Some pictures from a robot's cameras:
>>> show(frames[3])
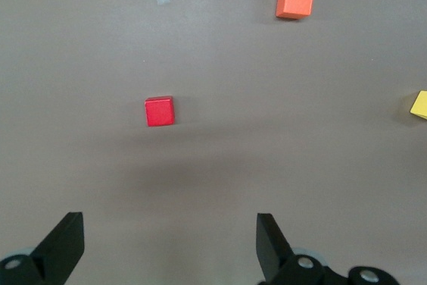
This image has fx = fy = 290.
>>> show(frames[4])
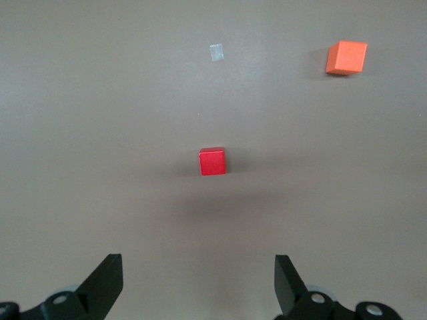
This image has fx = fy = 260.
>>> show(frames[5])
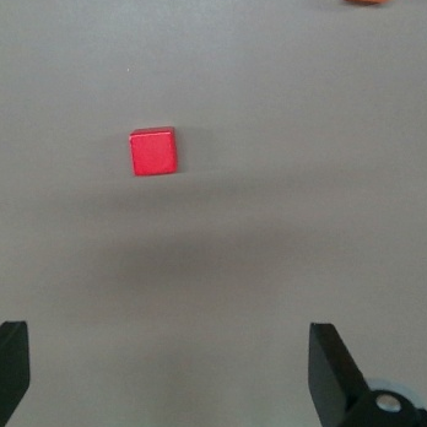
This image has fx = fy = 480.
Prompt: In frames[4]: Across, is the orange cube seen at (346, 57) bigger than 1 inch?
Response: yes

